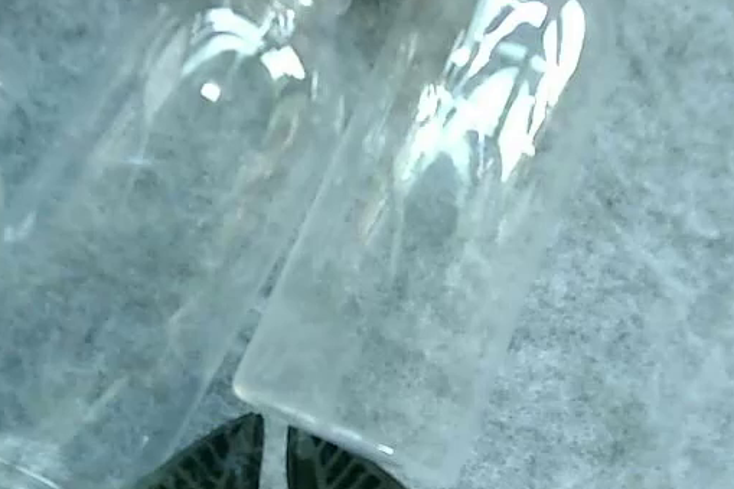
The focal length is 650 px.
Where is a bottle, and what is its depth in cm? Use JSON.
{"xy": [379, 342], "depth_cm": 13.5}
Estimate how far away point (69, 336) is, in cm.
12.5
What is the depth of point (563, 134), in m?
0.146
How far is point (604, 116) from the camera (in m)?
0.148
